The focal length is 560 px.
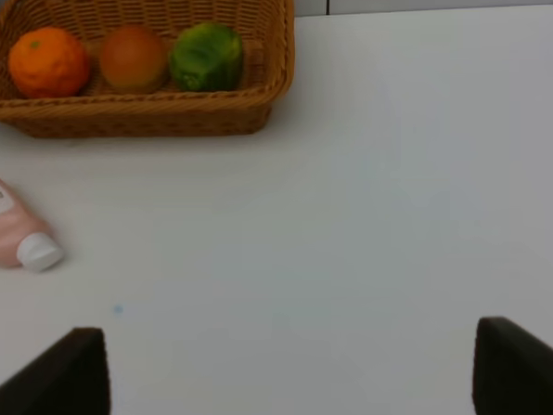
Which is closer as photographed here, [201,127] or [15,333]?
[15,333]

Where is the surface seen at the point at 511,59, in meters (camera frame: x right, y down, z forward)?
(0.232, -0.146, 0.561)

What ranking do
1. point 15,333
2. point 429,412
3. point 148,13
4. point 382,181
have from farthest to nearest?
point 148,13 > point 382,181 > point 15,333 > point 429,412

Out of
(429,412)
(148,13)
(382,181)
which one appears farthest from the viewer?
(148,13)

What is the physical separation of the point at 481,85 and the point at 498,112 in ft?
0.13

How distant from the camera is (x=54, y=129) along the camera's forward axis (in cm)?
50.9

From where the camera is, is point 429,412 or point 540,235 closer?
point 429,412

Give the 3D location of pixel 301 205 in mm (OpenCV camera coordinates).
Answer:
(20, -2, 463)

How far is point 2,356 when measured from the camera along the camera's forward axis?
1.299 ft

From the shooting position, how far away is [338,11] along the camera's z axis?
624mm

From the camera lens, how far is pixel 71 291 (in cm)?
42.6

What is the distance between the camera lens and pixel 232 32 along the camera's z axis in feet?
1.70

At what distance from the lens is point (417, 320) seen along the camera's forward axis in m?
0.39

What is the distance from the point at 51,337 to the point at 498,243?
336mm

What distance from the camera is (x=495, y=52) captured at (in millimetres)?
571

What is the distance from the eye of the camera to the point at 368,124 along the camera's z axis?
51.7 centimetres

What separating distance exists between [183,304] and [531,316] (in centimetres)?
24.3

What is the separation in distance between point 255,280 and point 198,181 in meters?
0.12

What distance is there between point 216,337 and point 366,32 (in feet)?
1.24

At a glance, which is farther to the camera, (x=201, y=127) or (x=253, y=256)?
(x=201, y=127)

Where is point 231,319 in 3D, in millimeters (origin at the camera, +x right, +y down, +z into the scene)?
(-32, 81, 401)

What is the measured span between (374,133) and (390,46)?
130mm

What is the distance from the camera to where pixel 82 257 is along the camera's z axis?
0.45 metres
